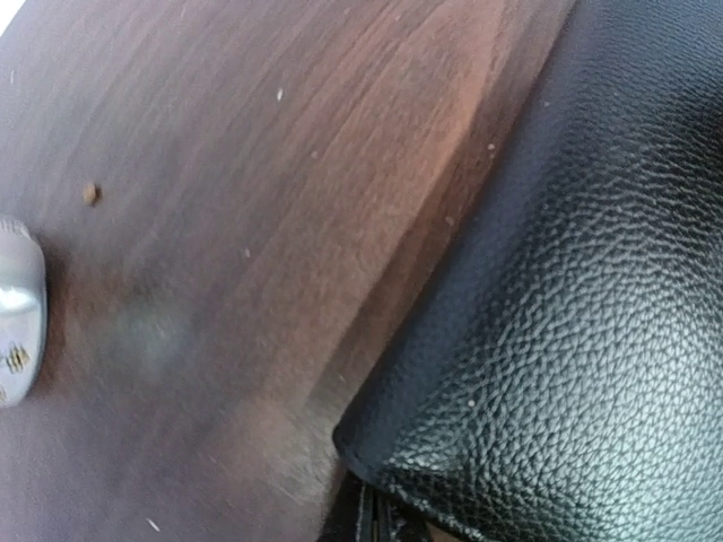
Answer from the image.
<question>Taking depth into account, what's the distance between point (58,452) and point (645,513)? I need it in cm. No need to be exact.</question>
<answer>21</answer>
<question>What depth does the camera see point (455,388) at? I need it in cm. No need to be exact.</question>
<answer>8</answer>
<question>How far from the camera would you say point (372,12) is? I need it in cm. No need to be exact.</question>
<answer>11</answer>
<question>Please estimate how far point (79,294) lies from point (548,522). I need it in cm. No need to be exact.</question>
<answer>17</answer>
